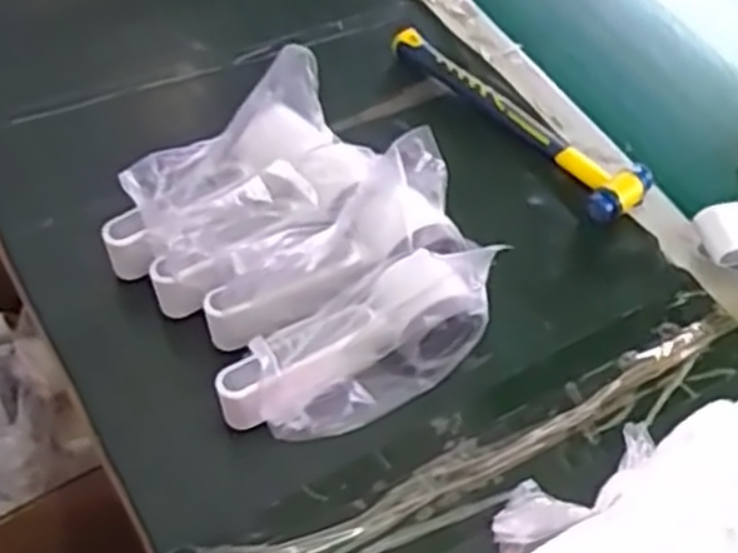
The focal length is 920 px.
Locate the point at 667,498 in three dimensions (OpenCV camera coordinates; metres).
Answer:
(0.159, 0.119, 0.470)

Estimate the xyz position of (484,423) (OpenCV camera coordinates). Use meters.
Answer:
(0.073, 0.092, 0.565)

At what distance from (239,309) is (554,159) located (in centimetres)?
27.9

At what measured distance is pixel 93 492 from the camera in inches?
27.42

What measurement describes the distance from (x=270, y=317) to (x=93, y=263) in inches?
5.40

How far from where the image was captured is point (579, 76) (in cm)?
172.5

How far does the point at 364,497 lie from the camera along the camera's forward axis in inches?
20.83

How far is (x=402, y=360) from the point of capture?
1.875 feet

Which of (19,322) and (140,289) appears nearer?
(140,289)

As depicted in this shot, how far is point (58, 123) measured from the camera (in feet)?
2.343

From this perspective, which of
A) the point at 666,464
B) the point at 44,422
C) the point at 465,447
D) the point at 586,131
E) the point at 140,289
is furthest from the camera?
the point at 44,422

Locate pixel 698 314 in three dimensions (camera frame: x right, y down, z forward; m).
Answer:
(0.232, 0.027, 0.627)

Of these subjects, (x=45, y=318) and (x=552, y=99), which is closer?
(x=45, y=318)

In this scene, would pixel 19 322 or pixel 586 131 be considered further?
pixel 19 322

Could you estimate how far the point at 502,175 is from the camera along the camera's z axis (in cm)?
69.4

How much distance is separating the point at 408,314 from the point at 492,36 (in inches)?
14.43

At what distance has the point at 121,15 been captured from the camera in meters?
0.795

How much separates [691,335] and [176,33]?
1.568 feet

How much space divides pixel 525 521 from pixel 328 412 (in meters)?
0.136

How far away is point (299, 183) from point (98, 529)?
309mm

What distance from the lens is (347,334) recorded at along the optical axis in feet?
1.792

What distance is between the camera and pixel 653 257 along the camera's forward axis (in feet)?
2.154

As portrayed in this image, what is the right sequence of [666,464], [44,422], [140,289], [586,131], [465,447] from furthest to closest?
[44,422]
[586,131]
[140,289]
[465,447]
[666,464]
